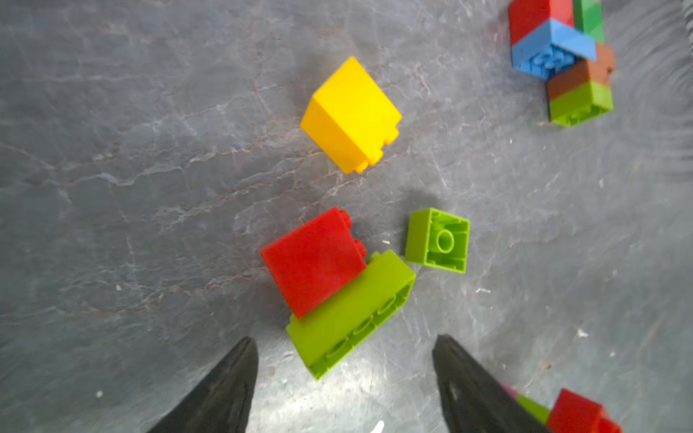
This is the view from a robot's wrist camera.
Q1. Measure the sideways offset of the green square at column 439, row 232 from the jaws.
A. right 2.2 inches B. left 2.2 inches
A1. A

Q2. what depth is the oblong lime lego brick at column 345, row 319 at
A. 1.1 inches B. 0.5 inches C. 2.1 inches D. 4.3 inches
A2. D

Q3. how far is the yellow brick at column 352, row 118 away from the gripper tips
A. 2.1 inches B. 3.9 inches C. 7.3 inches
A3. B

